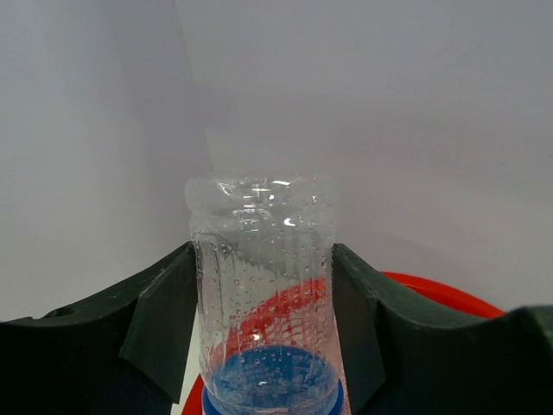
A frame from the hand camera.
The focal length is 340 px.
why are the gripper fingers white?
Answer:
They aren't, they're black.
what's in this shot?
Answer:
Two black gripper fingers are on either side of a clear plastic bottle or cup with blue at its base, with something red behind it and plain grey-white surfaces in the background.
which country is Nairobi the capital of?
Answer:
Kenya
teleop check: sideways distance from claw to the point located at 263,251? No need to be exact.
Answer:
Left 1 mm.
